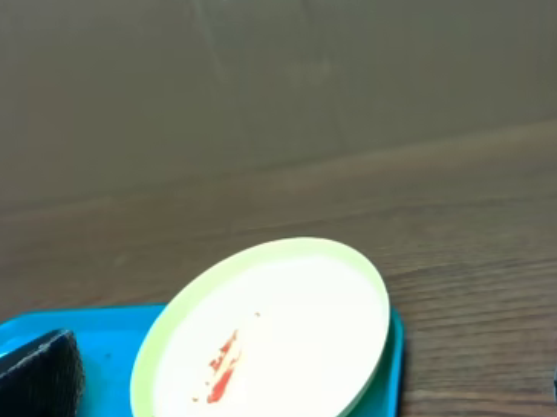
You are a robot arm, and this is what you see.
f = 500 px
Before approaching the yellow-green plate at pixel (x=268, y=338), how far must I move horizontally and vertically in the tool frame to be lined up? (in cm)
It's 3.6 centimetres left and 18.5 centimetres down.
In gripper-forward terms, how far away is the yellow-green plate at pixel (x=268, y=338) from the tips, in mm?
Roughly 205 millimetres ahead of the tips.
